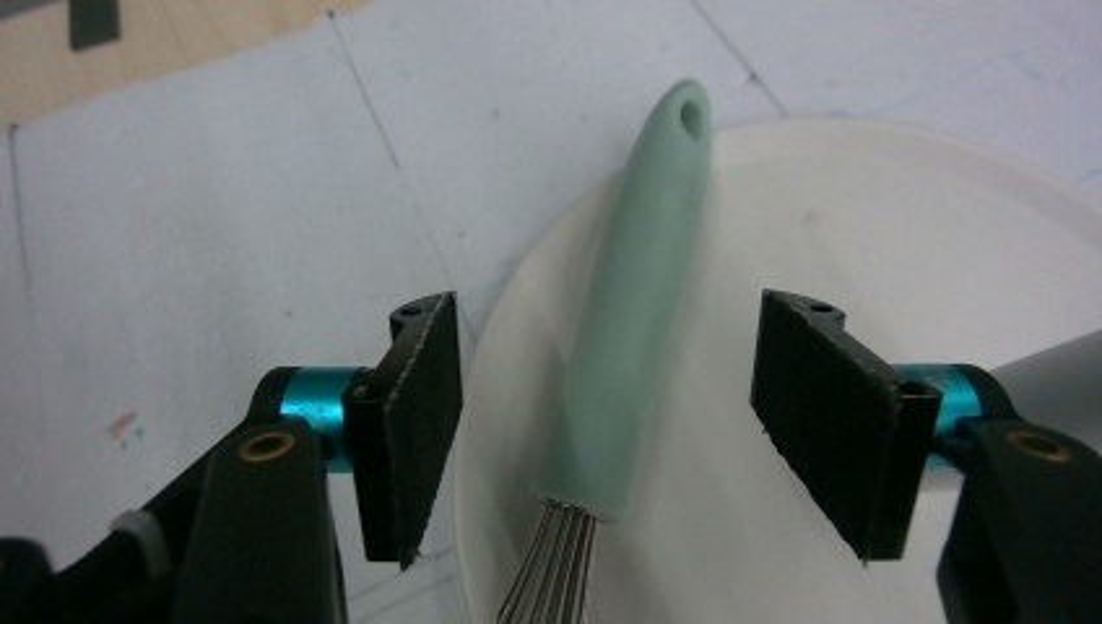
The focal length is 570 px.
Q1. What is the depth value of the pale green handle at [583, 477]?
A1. Around 0.125 metres.

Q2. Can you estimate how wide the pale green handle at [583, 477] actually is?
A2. Around 0.022 metres.

